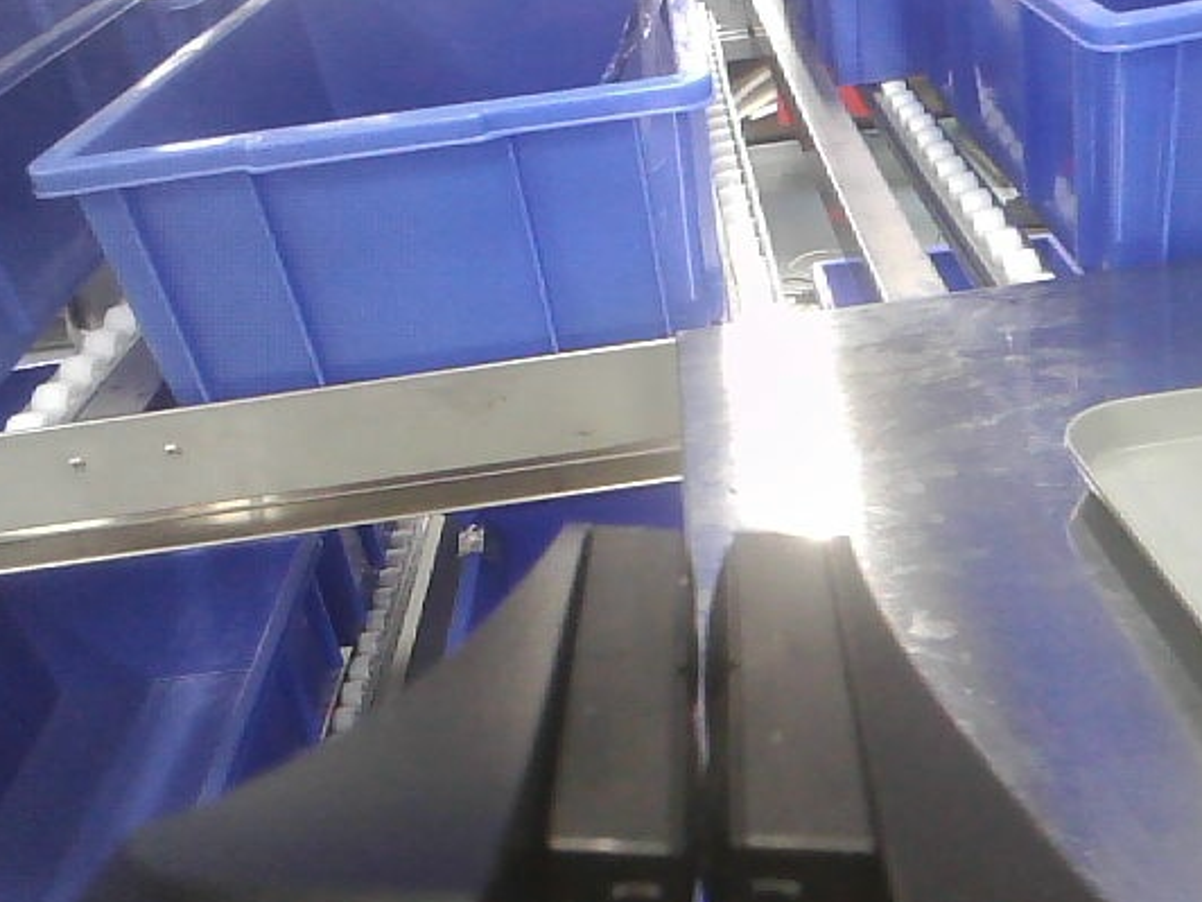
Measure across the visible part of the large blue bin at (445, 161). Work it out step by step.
Real size: about 32.0 cm
Opposite edges: (90, 212), (705, 125)
Apparent size = sqrt((705 - 90)^2 + (212 - 125)^2) = 621 px
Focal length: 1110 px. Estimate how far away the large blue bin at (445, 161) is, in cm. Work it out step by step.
Distance from the camera = focal length * real size / apparent size = 1110 * 32.0 / 621 = 57.2 cm
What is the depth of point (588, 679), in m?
0.093
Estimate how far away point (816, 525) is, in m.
0.415
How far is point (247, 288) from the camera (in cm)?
60.7
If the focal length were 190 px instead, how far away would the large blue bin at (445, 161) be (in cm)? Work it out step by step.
Distance from the camera = focal length * real size / apparent size = 190 * 32.0 / 621 = 9.8 cm
